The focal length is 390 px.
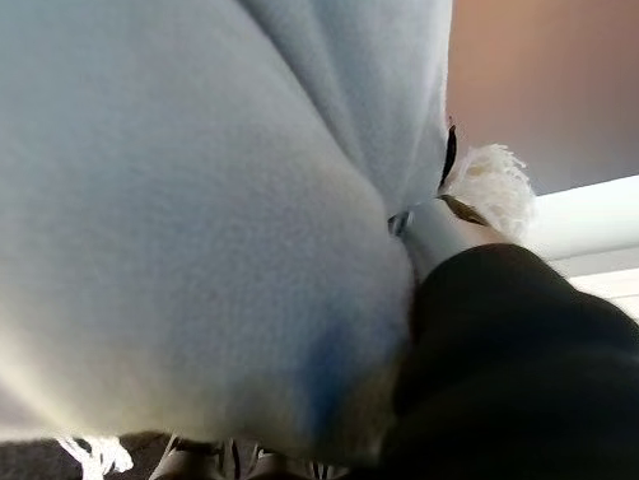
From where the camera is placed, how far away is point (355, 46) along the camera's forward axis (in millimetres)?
81

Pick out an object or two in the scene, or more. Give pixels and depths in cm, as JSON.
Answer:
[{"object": "cushion", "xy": [149, 201], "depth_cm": 5.7}]

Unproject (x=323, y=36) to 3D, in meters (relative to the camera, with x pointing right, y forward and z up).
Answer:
(0.001, 0.079, 0.039)

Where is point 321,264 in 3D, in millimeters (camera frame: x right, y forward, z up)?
(0, 64, -4)

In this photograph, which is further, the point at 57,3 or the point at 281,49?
the point at 281,49

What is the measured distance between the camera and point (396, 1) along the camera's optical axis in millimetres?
82

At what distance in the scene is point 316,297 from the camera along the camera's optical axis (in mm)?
64

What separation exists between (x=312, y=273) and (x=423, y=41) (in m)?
0.06

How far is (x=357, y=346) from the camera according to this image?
0.215 ft

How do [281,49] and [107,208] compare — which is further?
[281,49]

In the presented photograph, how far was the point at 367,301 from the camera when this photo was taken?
0.220 ft

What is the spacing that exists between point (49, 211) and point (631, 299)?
4.550 feet

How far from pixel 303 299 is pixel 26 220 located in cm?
3.9

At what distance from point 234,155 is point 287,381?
0.121ft

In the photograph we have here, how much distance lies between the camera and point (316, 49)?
79 millimetres

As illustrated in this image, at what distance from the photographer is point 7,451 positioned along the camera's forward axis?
1.084 ft

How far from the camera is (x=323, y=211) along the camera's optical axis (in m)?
0.07
